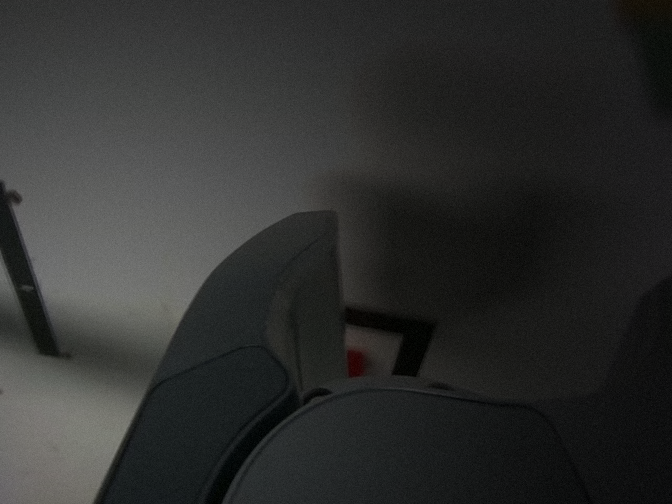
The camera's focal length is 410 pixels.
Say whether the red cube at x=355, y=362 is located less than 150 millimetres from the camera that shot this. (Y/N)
N
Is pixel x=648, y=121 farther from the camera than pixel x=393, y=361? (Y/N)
N
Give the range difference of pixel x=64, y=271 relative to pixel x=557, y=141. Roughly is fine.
around 84 millimetres
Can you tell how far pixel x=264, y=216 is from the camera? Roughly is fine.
around 226 millimetres
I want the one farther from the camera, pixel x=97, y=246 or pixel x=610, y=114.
pixel x=97, y=246
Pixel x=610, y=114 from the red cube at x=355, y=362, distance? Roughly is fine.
around 193 millimetres
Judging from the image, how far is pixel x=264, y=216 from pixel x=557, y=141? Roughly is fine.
around 149 millimetres
